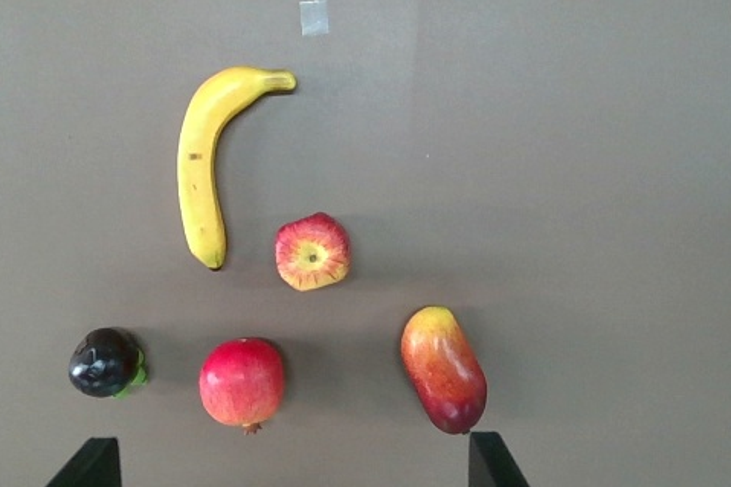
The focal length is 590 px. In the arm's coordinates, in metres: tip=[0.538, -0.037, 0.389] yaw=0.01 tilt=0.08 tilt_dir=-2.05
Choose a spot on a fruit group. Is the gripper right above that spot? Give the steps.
Fruit group: at (441, 364)
Spot straight below the gripper: (340, 230)
Gap right in the image: about 0.086 m
Gap up in the image: about -0.117 m
Image right, in the arm's axes = (cos(yaw), sin(yaw)) = (cos(0.01), sin(0.01)) = (1.000, 0.010)
Image up, in the arm's axes = (-sin(yaw), cos(yaw)) = (-0.010, 1.000)
Move = gap right * image right + gap up * image up = 0.086 * (1.000, 0.010) + (-0.117) * (-0.010, 1.000) = (0.087, -0.116) m
New position = tip + move = (0.538, -0.037) + (0.087, -0.116) = (0.625, -0.153) m
Length of the move = sqrt(0.087^2 + (-0.116)^2) = 0.145 m
Lined up (within 0.02 m)? 0.145 >= 0.02, so no
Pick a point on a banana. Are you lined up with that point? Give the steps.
Banana: at (234, 87)
Spot straight below the gripper: (340, 230)
Gap right in the image: about -0.090 m
Gap up in the image: about 0.124 m
Image right, in the arm's axes = (cos(yaw), sin(yaw)) = (cos(0.01), sin(0.01)) = (1.000, 0.010)
Image up, in the arm's axes = (-sin(yaw), cos(yaw)) = (-0.010, 1.000)
Move = gap right * image right + gap up * image up = -0.090 * (1.000, 0.010) + 0.124 * (-0.010, 1.000) = (-0.091, 0.123) m
New position = tip + move = (0.538, -0.037) + (-0.091, 0.123) = (0.447, 0.086) m
Length of the move = sqrt((-0.091)^2 + 0.123^2) = 0.153 m
Lined up (within 0.02 m)? 0.153 >= 0.02, so no
